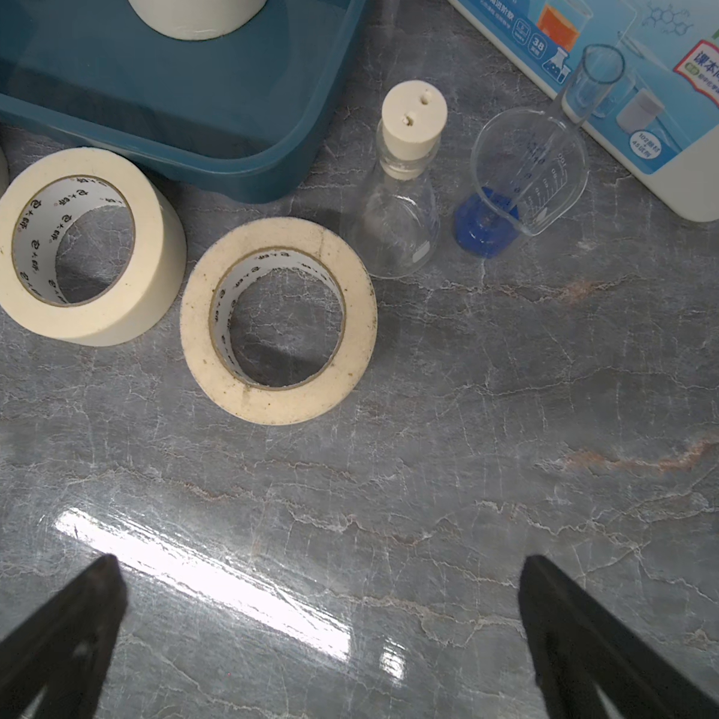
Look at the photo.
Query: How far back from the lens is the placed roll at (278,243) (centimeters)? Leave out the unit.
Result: 24.5
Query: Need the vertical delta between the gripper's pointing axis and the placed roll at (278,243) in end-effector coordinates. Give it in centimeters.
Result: up: 3.2
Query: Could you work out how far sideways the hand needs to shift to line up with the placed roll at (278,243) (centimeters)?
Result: left: 2.6
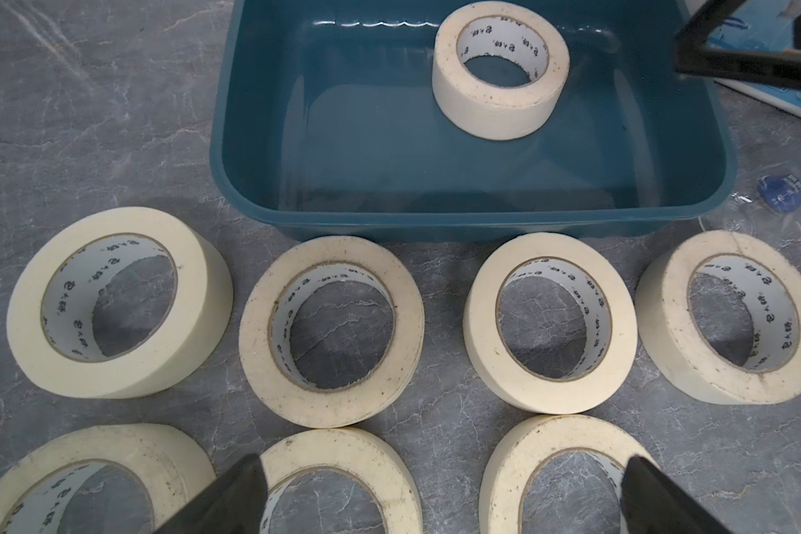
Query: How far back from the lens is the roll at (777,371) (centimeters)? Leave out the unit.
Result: 24.3
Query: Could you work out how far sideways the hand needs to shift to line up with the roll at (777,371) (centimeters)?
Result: right: 22.5
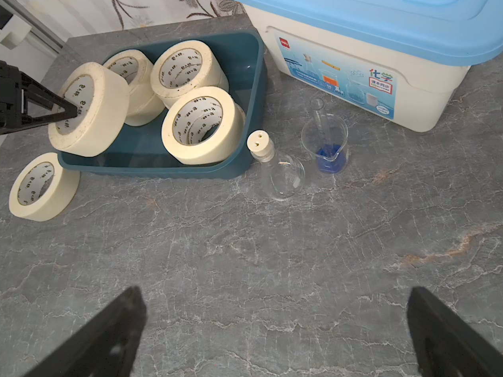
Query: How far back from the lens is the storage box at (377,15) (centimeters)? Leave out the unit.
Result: 24.4
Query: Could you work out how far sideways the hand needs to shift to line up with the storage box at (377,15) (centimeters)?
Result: right: 9.2
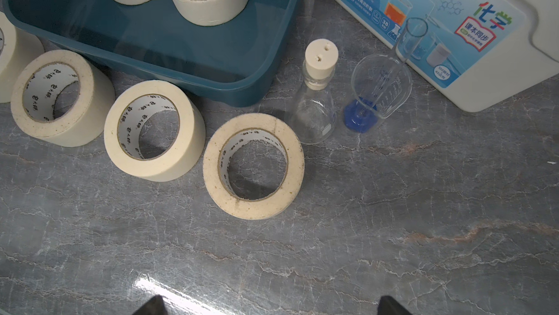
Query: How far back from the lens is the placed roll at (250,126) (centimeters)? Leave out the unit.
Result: 25.4
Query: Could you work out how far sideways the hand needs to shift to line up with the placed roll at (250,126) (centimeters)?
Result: left: 2.4
